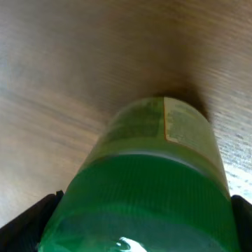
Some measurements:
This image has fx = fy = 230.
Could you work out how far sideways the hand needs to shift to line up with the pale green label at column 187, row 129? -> right by 2 centimeters
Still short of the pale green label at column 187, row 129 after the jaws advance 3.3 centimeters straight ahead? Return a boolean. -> false
